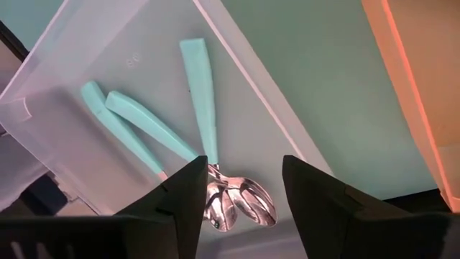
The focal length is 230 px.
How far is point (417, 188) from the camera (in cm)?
18.6
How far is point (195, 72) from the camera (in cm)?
18.0
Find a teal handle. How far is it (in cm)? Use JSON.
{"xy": [120, 103], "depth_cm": 20.6}
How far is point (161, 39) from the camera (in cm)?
18.1
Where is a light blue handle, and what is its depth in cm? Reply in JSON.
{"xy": [194, 50], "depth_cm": 17.2}
